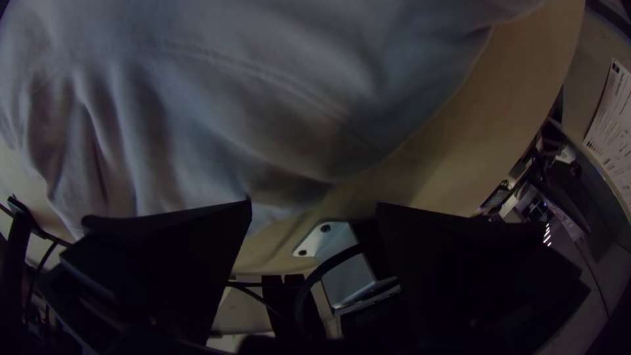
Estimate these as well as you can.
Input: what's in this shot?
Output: A wrist or gripper camera view of crumpled grey fabric on a light tan surface, with two black gripper fingers below it, a white bracket-like part and cables between them, and a sheet of printed paper at the right edge.
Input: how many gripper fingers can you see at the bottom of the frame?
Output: Two black gripper fingers are visible.
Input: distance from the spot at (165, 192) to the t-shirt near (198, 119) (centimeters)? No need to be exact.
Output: about 5 centimeters
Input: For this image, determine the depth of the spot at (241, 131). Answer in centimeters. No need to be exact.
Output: about 9 centimeters
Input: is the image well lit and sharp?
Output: No, it's rather dim and a bit soft, with the gripper nearly black.
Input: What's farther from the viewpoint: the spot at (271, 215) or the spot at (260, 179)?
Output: the spot at (271, 215)
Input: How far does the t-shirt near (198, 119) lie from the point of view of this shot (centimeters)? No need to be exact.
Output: about 8 centimeters
